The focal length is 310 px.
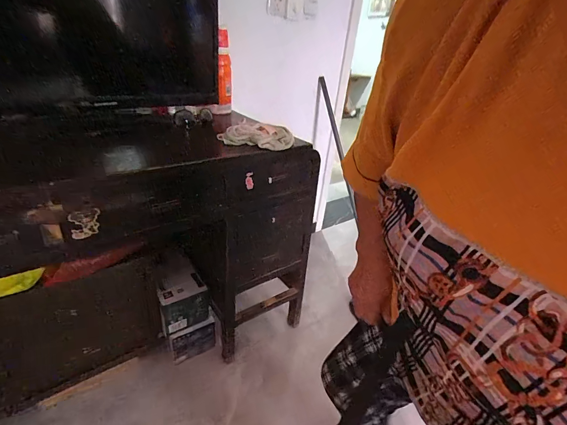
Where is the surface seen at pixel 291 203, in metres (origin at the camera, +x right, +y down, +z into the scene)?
(0.029, -0.030, 1.062)

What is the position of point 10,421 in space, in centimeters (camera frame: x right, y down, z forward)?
(-75.8, 58.2, 87.2)

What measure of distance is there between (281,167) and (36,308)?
0.80m

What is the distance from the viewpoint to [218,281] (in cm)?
114.1

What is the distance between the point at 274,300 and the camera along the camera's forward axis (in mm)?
1257

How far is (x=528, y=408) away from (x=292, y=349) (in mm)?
1260

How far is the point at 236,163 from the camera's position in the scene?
86.3 cm

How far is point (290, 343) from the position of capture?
4.523ft

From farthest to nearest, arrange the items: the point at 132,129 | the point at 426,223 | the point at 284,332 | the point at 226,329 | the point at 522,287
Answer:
the point at 284,332 > the point at 226,329 > the point at 132,129 > the point at 426,223 > the point at 522,287

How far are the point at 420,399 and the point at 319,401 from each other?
964 millimetres

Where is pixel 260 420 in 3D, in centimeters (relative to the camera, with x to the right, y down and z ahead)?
(-8.4, 75.6, 113.8)

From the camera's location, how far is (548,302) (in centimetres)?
17.5

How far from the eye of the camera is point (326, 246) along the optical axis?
6.351 ft

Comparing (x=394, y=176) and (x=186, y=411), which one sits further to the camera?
(x=186, y=411)

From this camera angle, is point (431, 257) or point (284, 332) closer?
point (431, 257)

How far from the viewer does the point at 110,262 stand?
86.7 centimetres

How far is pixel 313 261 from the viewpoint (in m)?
1.77

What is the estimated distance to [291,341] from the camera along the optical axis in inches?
54.49

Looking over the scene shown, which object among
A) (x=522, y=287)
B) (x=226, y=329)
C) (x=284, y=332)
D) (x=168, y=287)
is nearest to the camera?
(x=522, y=287)

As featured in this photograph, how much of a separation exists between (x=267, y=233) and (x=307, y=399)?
2.250 feet

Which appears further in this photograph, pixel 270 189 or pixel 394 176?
pixel 270 189

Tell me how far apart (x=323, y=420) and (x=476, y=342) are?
1.16 m

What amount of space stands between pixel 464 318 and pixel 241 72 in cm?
136.1
